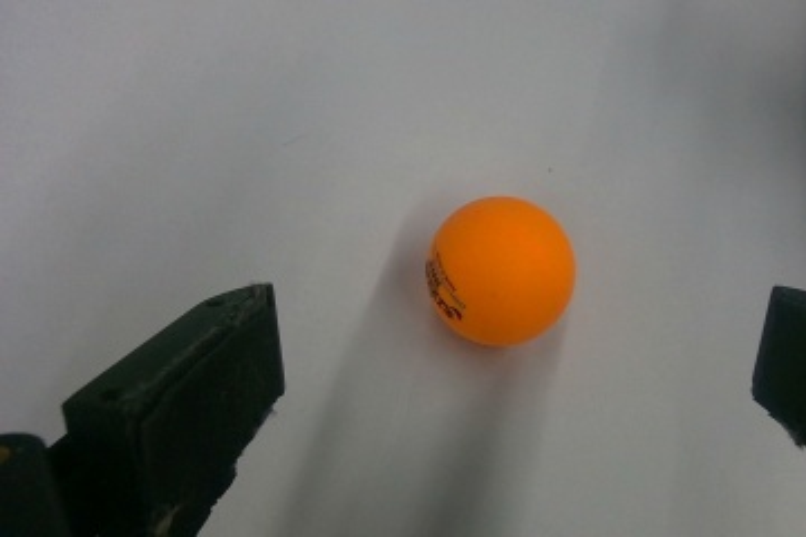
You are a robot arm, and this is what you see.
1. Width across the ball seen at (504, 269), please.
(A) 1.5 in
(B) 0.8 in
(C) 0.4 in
(A) 1.5 in
